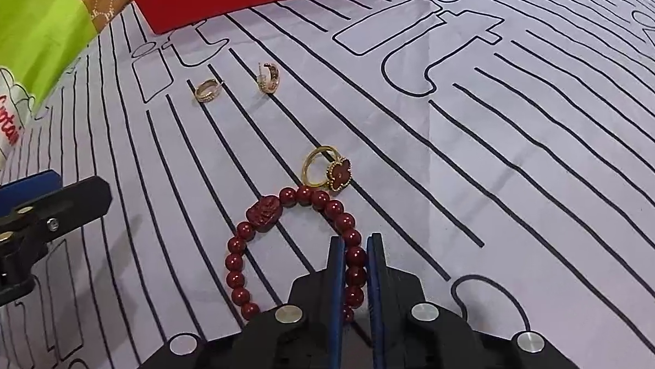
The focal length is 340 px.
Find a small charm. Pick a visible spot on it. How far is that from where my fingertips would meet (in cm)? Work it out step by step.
Where the fingertips would meet: at (359, 258), depth ≈ 12.9 cm
Small charm: at (267, 210), depth ≈ 14.2 cm
Forward = object depth − fingertip depth = 14.2 − 12.9 = 1.3 cm
Right of the fingertips ≈ -3.9 cm
Down from the fingertips ≈ -1.7 cm
Total distance = √(forward² + right² + down²) = √(1.3² + (-3.9)² + (-1.7)²) = 4.4 cm
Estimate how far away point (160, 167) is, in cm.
17.4
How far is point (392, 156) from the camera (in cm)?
15.2
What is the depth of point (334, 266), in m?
0.095
